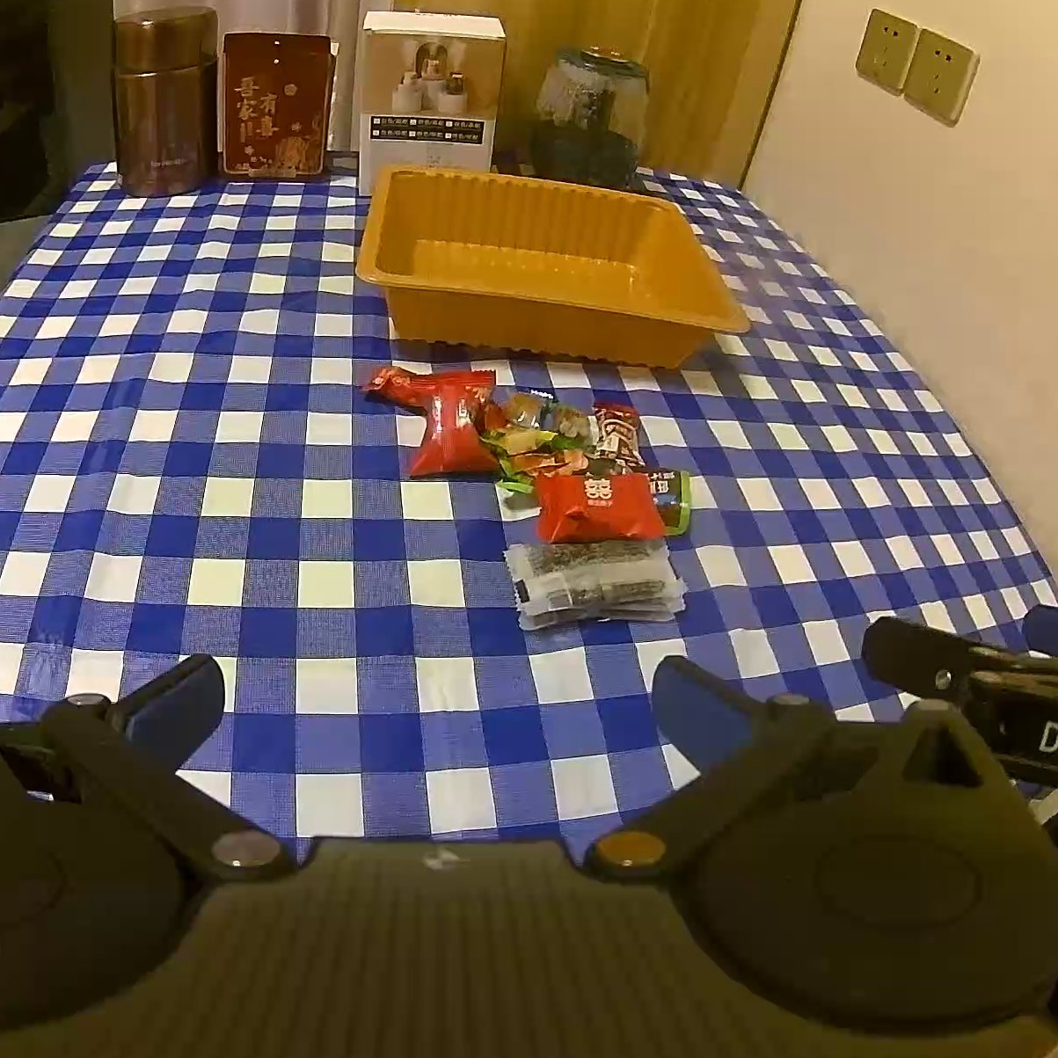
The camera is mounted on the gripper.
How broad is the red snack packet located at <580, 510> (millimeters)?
roughly 34 millimeters
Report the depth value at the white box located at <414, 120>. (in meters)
roughly 0.565 meters
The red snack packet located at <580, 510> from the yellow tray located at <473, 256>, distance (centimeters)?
roughly 31.8 centimeters
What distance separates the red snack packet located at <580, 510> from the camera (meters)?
roughly 0.334 meters
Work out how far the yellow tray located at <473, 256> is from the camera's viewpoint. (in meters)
roughly 0.557 meters
